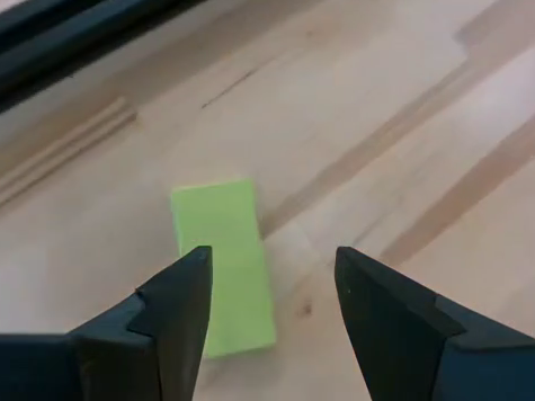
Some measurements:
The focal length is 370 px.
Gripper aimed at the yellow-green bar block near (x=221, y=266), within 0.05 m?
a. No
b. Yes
b
